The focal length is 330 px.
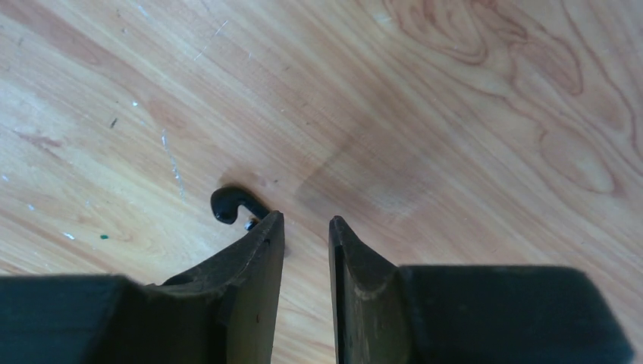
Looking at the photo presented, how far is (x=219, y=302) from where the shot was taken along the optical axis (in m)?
0.058

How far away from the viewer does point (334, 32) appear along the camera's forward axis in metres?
0.116

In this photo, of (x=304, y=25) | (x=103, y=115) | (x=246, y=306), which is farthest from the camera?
(x=103, y=115)

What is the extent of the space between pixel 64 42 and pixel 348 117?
11.9 centimetres

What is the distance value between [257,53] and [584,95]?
0.121 metres

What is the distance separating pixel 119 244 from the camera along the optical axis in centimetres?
20.3

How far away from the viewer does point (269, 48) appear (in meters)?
0.122

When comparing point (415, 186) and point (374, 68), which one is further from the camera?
point (415, 186)

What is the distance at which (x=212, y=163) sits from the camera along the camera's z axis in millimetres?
156

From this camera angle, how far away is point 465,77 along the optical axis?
119 millimetres

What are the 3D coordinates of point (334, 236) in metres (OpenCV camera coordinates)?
(0.006, 0.020, 0.115)

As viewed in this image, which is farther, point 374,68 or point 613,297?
point 613,297

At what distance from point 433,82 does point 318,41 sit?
45 millimetres

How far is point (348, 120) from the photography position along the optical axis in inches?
5.29

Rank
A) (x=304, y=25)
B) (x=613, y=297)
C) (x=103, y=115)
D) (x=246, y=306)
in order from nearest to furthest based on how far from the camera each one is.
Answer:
(x=246, y=306) < (x=304, y=25) < (x=103, y=115) < (x=613, y=297)

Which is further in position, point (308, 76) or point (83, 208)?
point (83, 208)

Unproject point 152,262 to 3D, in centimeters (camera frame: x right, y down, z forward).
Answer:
(-10.7, 5.3, 20.9)

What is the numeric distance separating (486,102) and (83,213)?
21.8 cm

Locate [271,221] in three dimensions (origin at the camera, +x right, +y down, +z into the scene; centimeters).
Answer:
(-1.9, 1.7, 13.2)

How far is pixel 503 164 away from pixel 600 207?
51 millimetres

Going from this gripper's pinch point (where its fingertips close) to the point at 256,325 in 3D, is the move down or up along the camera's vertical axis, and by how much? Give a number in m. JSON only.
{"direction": "down", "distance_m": 0.022}

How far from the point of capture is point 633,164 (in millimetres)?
130

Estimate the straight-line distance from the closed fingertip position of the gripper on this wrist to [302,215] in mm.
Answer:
20

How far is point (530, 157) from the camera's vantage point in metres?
0.134

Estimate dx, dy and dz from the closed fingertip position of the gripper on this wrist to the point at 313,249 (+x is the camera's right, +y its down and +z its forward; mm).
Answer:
(3, 20, 33)

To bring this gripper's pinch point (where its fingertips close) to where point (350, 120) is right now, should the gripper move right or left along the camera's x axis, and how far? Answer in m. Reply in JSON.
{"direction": "right", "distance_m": 0.019}

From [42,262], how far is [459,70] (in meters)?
0.284
